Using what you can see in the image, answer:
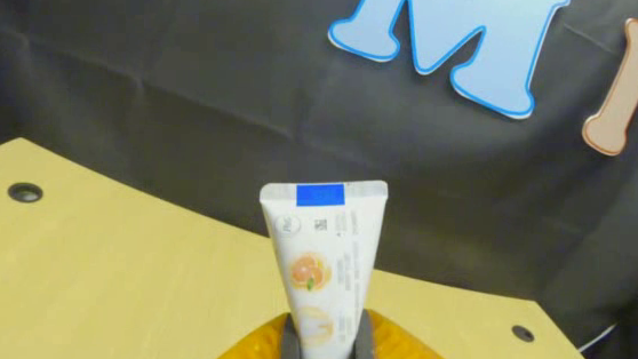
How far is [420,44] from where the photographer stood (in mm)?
586

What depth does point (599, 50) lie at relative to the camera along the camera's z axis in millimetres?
551

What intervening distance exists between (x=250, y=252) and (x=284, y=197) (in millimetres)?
514

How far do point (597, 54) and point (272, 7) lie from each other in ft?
2.19

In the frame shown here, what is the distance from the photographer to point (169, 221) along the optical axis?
577 millimetres

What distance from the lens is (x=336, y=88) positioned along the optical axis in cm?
62.0

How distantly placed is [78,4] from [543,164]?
1.04 metres

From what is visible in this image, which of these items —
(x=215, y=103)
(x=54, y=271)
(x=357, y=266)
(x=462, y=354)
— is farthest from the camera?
(x=215, y=103)

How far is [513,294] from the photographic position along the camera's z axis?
28.95 inches

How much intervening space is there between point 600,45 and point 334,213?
80.2 centimetres

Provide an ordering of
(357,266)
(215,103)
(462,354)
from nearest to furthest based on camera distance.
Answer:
(357,266) → (462,354) → (215,103)

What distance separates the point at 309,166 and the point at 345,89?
0.551 ft

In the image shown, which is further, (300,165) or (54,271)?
(300,165)

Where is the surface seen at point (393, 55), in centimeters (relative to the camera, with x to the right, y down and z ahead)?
(13.2, -24.7, 60.1)

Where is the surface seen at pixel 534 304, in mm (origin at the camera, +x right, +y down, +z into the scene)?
(527, 361, 743)

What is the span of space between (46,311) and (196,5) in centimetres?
60.2

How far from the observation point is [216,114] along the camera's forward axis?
2.063 feet

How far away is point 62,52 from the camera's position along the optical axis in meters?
0.58

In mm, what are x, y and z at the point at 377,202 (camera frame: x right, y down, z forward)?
(17, 8, 104)

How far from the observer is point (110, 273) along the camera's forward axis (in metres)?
0.40

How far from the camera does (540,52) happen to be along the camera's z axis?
562mm

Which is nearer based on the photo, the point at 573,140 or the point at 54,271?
the point at 54,271

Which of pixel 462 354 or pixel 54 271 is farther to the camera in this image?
pixel 462 354
